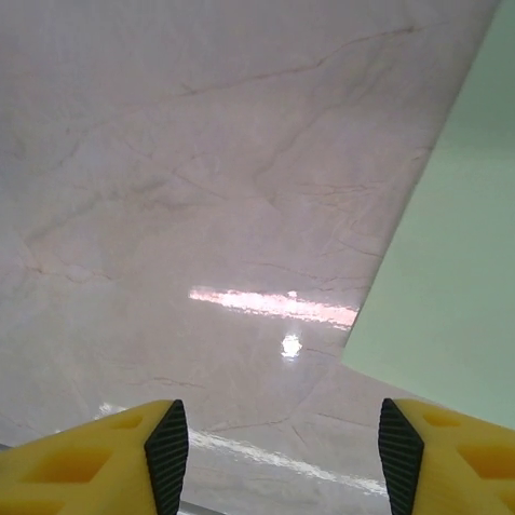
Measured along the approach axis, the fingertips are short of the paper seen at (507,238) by 9 centimeters.
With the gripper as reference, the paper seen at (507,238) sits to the right.
